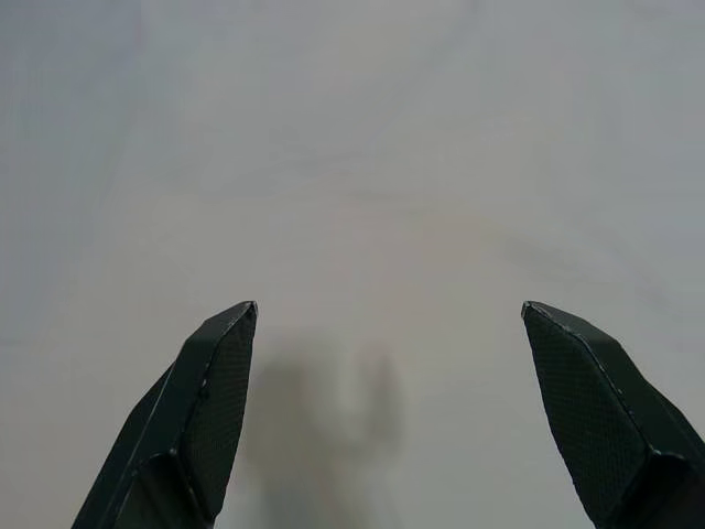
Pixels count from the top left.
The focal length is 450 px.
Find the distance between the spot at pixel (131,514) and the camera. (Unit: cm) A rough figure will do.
6cm
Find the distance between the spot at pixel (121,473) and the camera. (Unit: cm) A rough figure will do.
6cm
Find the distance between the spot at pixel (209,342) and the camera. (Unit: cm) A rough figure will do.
8cm
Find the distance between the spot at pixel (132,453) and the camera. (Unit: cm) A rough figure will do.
6cm
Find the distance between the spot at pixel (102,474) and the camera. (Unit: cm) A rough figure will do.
6cm
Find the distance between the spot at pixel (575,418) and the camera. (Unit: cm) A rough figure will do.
8cm
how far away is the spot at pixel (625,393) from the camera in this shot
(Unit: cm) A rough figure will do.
7cm
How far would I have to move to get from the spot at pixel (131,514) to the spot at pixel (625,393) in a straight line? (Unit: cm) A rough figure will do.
8cm
